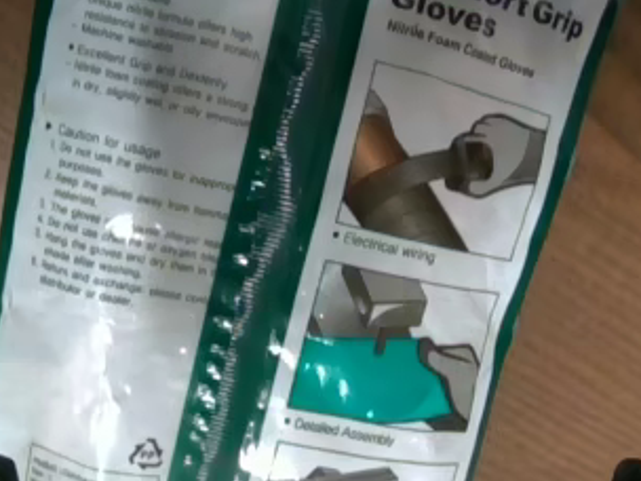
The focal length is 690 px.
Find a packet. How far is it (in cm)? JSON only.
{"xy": [317, 43], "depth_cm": 15.5}
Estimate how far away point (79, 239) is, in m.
0.163
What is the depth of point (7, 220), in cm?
16.5
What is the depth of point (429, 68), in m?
0.161
